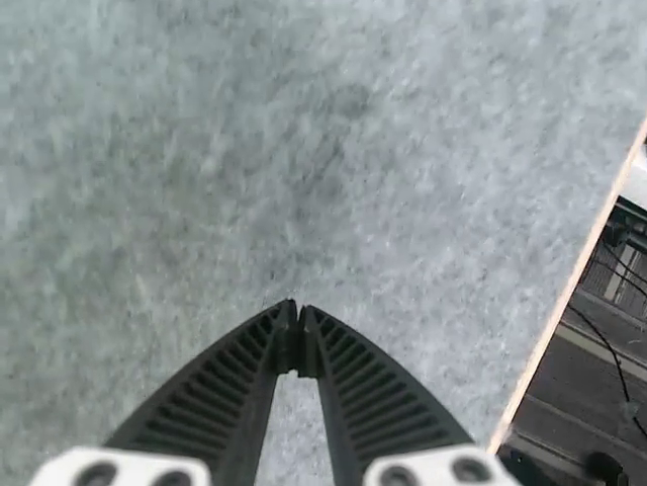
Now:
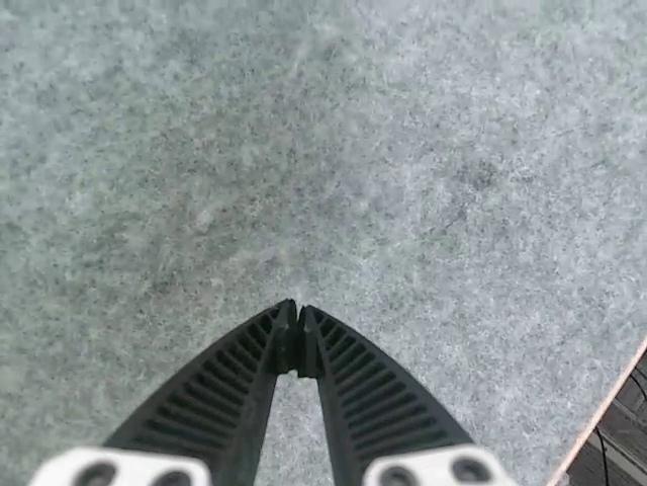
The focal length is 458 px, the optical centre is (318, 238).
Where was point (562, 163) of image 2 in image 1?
[449, 68]
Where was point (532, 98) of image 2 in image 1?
out of view
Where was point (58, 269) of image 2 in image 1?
out of view
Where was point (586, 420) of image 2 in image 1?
[526, 359]
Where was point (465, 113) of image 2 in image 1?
[320, 31]
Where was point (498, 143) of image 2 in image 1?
[367, 59]
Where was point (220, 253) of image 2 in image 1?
[53, 254]
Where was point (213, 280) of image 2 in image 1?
[51, 287]
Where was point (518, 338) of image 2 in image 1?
[430, 282]
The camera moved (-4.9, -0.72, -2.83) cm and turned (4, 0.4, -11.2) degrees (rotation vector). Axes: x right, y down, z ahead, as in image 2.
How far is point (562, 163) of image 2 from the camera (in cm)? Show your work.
In image 1: (449, 68)
Lens distortion: small
Corrected for the turn = (449, 68) rotated by (-4, -0.4, 11.2) degrees = (470, 131)
Parallax in x = 470 - 562 = -92 px
Pixels from centre = 470 - 318 = 152 px
Depth = (focal length * move right - pixels from centre * move ahead) / parallax = (458 * (-4.9) - 152 * (-2.83)) / (-92) = (-2244.2 - (-430.16)) / (-92) = -1814.04 / (-92) = 19.7 cm
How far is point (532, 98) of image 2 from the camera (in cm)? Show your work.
In image 1: out of view, so can't triangulate
Depth by eye ~ 19.7 cm
